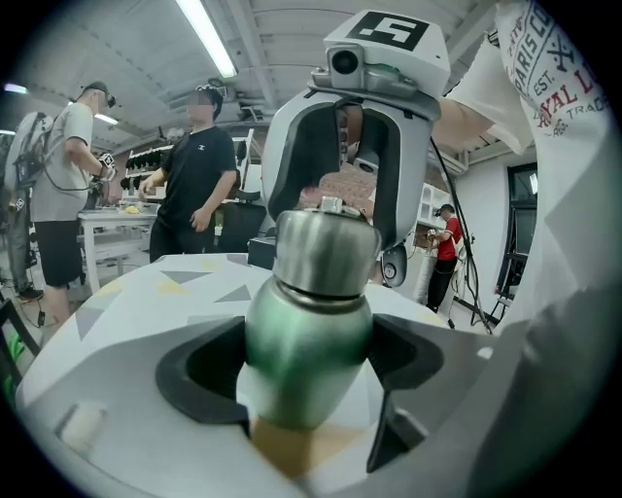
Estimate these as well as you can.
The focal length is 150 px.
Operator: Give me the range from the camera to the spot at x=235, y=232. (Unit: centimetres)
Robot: The range from the camera to the spot at x=235, y=232 is 159cm.
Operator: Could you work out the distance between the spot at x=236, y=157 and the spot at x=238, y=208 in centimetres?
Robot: The direct distance between the spot at x=236, y=157 and the spot at x=238, y=208 works out to 73cm.
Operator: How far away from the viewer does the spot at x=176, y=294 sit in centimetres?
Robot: The range from the camera to the spot at x=176, y=294 is 18cm.
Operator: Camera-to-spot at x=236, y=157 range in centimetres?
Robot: The distance between the lens and the spot at x=236, y=157 is 163cm.
